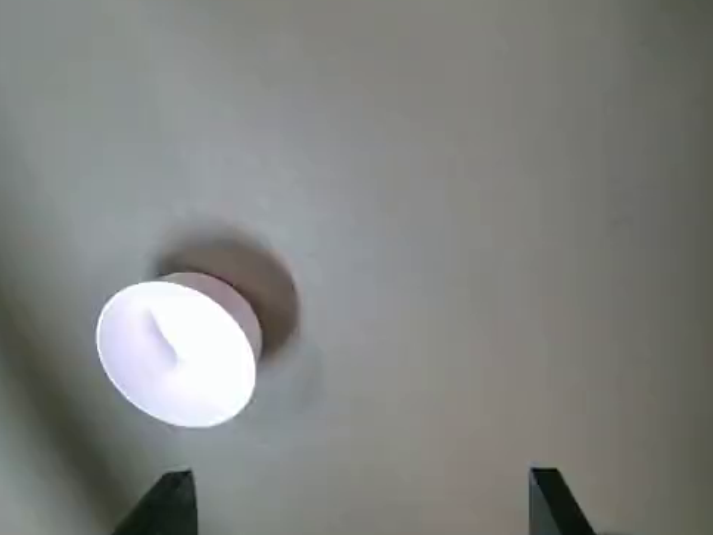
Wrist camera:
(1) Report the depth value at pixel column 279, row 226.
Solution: 40.5 centimeters
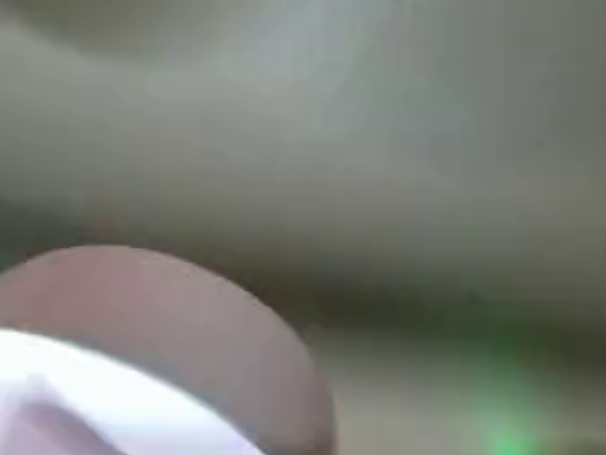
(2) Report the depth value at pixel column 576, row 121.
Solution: 30.2 centimeters
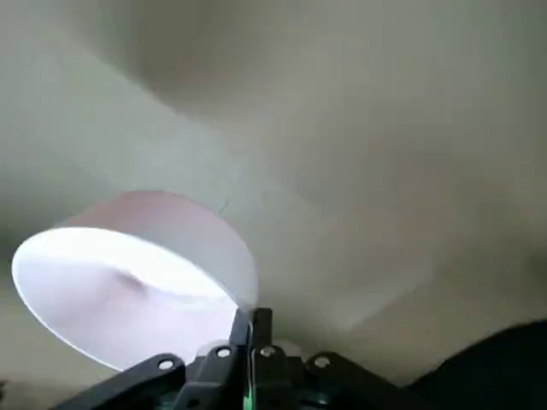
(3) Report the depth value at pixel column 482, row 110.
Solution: 30.7 centimeters
